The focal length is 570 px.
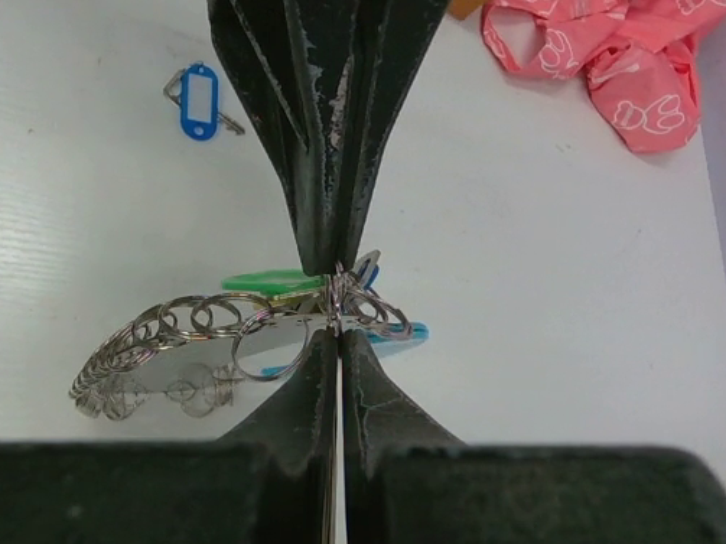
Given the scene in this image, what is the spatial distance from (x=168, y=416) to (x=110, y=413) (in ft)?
0.094

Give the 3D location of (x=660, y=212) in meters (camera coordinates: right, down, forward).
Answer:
(0.304, -0.060, 0.581)

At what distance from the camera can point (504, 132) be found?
0.484 meters

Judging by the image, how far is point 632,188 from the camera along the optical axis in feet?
1.856

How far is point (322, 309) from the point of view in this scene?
153 millimetres

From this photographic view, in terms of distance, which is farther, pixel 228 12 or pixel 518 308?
pixel 518 308

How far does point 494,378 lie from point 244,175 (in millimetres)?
227

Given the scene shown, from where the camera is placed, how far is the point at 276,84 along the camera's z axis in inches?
5.56

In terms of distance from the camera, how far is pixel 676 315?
1.803 feet

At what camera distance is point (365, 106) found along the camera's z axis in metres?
0.129

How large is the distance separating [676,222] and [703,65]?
24.3 centimetres

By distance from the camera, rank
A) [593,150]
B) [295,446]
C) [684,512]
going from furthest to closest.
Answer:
[593,150] > [295,446] > [684,512]

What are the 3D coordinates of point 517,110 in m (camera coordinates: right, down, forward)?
(0.136, -0.143, 0.500)

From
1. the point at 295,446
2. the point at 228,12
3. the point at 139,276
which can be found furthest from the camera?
the point at 139,276

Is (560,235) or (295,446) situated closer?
(295,446)

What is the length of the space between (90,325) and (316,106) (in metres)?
0.209

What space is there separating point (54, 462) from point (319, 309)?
0.399ft

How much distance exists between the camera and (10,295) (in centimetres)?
26.5

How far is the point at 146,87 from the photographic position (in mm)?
325

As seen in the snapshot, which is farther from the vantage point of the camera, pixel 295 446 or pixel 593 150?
pixel 593 150

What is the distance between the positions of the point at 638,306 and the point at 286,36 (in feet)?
1.566

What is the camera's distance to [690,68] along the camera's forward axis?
626 mm

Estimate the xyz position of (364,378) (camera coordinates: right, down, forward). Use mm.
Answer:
(0, 20, 107)
